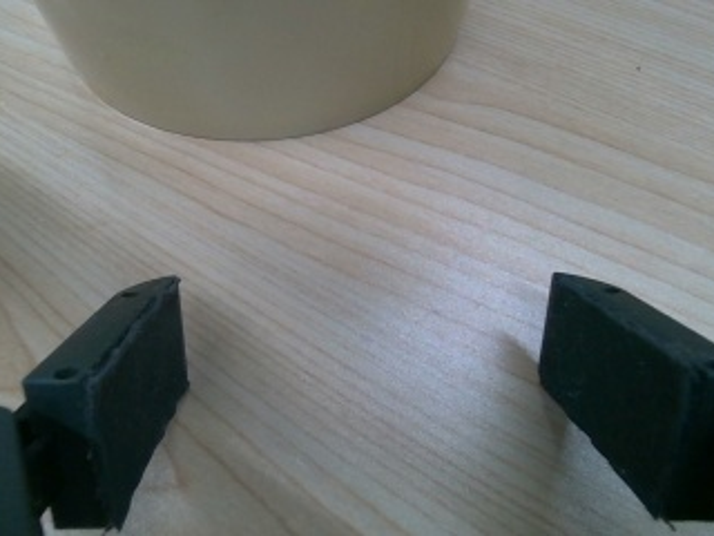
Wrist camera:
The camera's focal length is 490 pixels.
Query: Can you measure point (163, 389) to point (27, 217)?
(A) 13.7cm
(B) 7.4cm
(C) 2.1cm
(D) 4.0cm
Result: B
Query: Farther one, point (690, 244) or point (163, 389)?
(A) point (163, 389)
(B) point (690, 244)
Result: B
Query: So how far away from us is point (264, 166) in this picture?
(A) 12.9cm
(B) 21.7cm
Result: A
Query: Could you check if point (27, 217) is closer to the camera than 20cm?
(A) Yes
(B) No
Result: A
Query: Would you say point (400, 186) lies more than 7cm from where the camera is?
(A) No
(B) Yes
Result: B
Query: What's the depth to point (701, 278)?
(A) 23.3cm
(B) 6.2cm
(C) 3.2cm
(D) 12.0cm
Result: D
Query: what is distance of point (302, 110) to the camera
(A) 27.9cm
(B) 12.7cm
Result: B
